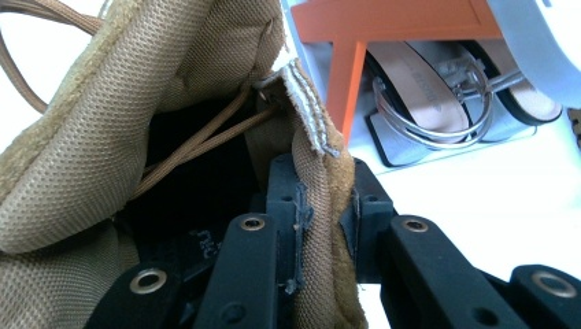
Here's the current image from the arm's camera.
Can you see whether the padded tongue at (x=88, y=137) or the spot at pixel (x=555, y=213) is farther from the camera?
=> The spot at pixel (x=555, y=213).
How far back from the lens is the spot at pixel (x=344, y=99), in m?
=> 0.211 metres.
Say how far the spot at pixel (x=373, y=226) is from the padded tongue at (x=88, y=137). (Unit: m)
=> 0.072 metres.
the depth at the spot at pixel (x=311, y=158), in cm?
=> 9.1 centimetres.
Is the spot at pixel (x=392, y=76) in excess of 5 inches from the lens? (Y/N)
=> Y.
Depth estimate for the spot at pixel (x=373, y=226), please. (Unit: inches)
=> 3.1 inches.
